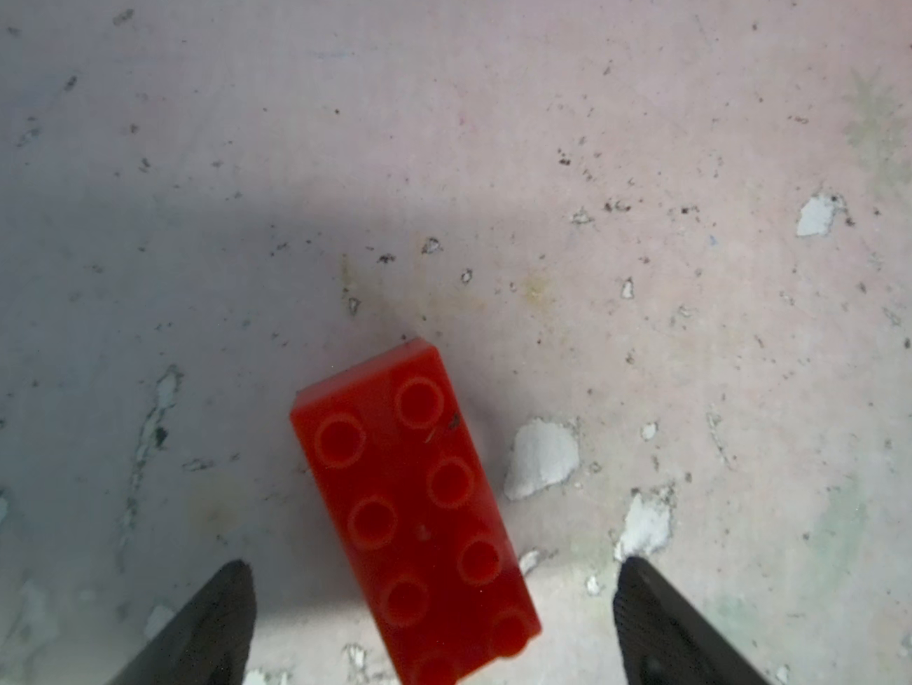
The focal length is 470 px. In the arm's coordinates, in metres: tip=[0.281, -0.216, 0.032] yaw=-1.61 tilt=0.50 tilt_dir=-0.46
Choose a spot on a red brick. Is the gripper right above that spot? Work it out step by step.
Red brick: at (417, 519)
Where the gripper would land: (433, 566)
Gap right in the image ≈ -0.003 m
Gap up in the image ≈ 0.010 m
Image right, in the arm's axes = (cos(yaw), sin(yaw)) = (cos(-1.61), sin(-1.61)) = (-0.039, -0.999)
Image up, in the arm's axes = (-sin(yaw), cos(yaw)) = (0.999, -0.039)
Move = gap right * image right + gap up * image up = -0.003 * (-0.039, -0.999) + 0.010 * (0.999, -0.039) = (0.010, 0.003) m
Goal = tip + move = (0.281, -0.216) + (0.010, 0.003) = (0.291, -0.213) m
Distance to move = sqrt(0.010^2 + 0.003^2) = 0.010 m
Lined up (within 0.02 m)? 0.010 < 0.02, so yes
